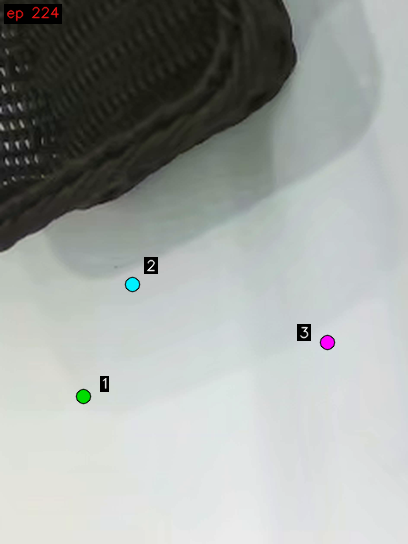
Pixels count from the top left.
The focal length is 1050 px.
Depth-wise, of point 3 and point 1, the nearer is point 3.
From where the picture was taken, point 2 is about 518 millimeters away.
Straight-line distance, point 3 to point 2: 109 millimeters.
